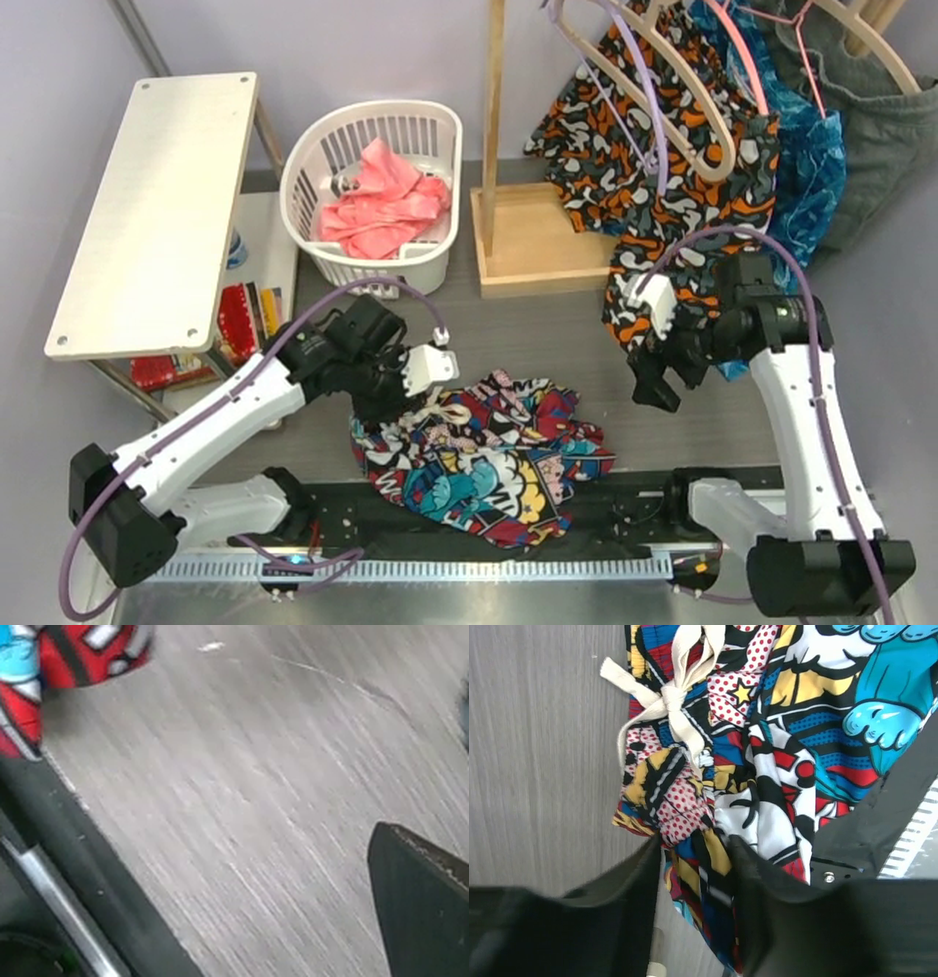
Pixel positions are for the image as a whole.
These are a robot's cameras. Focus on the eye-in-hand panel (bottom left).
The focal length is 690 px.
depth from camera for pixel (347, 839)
33.9 cm
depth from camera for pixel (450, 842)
33.8 cm
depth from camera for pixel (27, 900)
34.7 cm
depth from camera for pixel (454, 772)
32.7 cm
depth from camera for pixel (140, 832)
34.2 cm
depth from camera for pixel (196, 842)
34.2 cm
